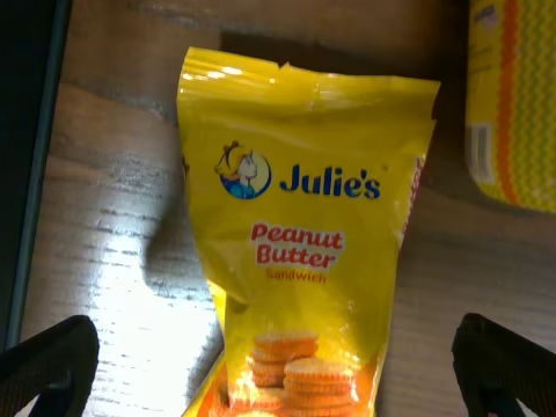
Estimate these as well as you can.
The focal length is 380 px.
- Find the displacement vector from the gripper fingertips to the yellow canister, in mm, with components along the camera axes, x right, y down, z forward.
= (48, -52, -32)
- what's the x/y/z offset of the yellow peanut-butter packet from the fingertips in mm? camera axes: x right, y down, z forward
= (8, -50, -7)
